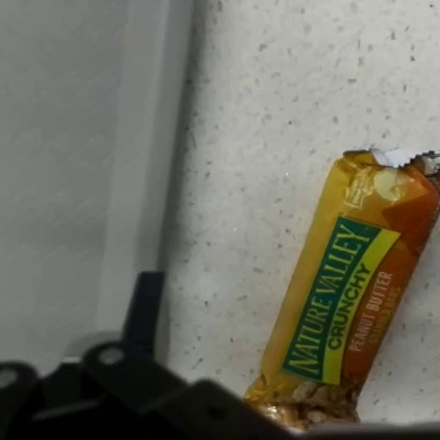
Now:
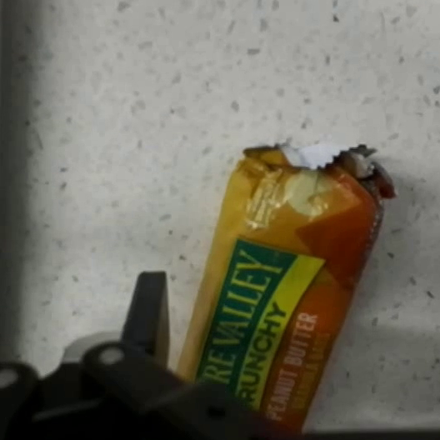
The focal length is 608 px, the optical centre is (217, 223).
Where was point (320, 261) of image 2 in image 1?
[397, 234]
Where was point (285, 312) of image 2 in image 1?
[369, 271]
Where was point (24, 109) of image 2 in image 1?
[186, 118]
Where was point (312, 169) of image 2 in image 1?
[394, 167]
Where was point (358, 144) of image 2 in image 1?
[428, 150]
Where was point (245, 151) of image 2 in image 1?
[344, 153]
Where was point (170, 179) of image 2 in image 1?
[284, 172]
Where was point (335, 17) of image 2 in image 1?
[412, 58]
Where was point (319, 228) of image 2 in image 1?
[398, 210]
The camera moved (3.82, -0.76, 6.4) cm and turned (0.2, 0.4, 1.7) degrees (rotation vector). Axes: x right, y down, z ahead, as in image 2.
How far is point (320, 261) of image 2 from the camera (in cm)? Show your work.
Same point in image 1: (397, 234)
Lens distortion: small
With the camera's turn undone = (397, 234) rotated by (-0.2, -0.4, -1.7) degrees = (393, 231)
Disparity in x = 393 − 320 = 73 px
Pixels from centre = 393 − 217 = 176 px
Depth = (focal length × move right − pixels from centre × move ahead) ÷ disparity = (608 × 3.82 − 176 × 6.4) ÷ 73 = (2322.56 − 1126.4) ÷ 73 = 1196.16 ÷ 73 = 16.4 cm
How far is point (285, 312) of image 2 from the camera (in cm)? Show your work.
Same point in image 1: (369, 271)
Lens distortion: small
With the camera's turn undone = (369, 271) rotated by (-0.2, -0.4, -1.7) degrees = (366, 269)
Disparity in x = 366 − 285 = 81 px
Pixels from centre = 366 − 217 = 149 px
Depth = (focal length × move right − pixels from centre × move ahead) ÷ disparity = (608 × 3.82 − 149 × 6.4) ÷ 81 = (2322.56 − 953.6) ÷ 81 = 1368.96 ÷ 81 = 16.9 cm
